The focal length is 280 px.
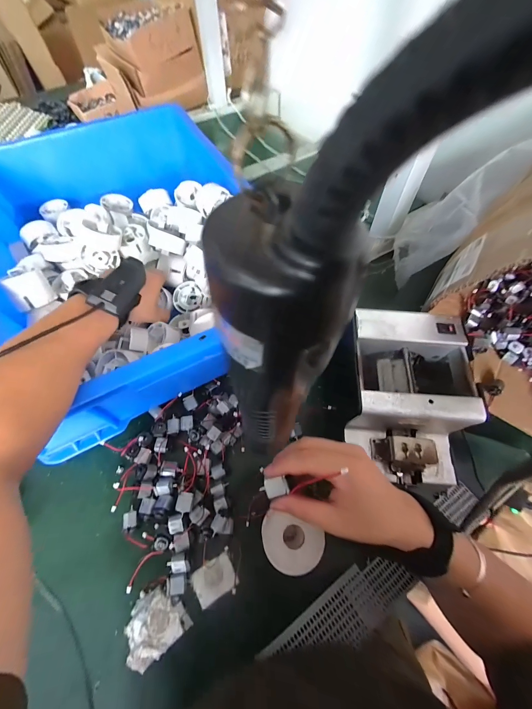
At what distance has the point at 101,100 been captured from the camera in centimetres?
84.7

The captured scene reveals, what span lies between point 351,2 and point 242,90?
0.35 metres

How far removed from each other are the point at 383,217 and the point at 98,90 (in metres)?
0.96

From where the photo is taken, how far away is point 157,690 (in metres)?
0.30

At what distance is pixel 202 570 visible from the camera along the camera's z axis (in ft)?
1.07

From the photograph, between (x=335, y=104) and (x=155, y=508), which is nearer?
(x=155, y=508)

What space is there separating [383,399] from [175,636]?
1.091ft

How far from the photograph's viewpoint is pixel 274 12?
775 millimetres

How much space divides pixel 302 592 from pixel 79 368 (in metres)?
0.36

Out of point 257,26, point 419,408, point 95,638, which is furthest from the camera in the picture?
point 257,26

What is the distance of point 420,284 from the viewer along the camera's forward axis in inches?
19.54

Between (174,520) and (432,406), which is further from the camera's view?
(174,520)

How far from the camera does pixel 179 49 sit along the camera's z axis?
75.8 cm

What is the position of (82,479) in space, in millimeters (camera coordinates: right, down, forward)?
(-240, 164, 368)

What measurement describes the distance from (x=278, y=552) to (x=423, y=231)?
1.501 feet

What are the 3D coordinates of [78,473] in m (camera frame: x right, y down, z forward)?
(-0.247, 0.156, 0.369)

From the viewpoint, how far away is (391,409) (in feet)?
0.89

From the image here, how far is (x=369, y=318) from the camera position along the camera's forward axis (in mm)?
316

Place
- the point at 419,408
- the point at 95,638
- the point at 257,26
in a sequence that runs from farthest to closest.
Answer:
the point at 257,26 → the point at 95,638 → the point at 419,408

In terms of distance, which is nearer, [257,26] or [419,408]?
[419,408]

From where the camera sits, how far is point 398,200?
1.558ft

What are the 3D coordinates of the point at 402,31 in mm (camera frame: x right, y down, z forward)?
(341, -806, 700)

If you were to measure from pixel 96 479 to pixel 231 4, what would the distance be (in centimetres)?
119.0
